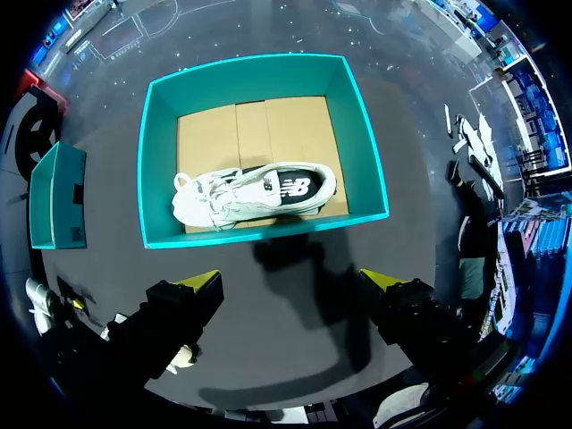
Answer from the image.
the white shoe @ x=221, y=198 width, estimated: 7.1 centimetres
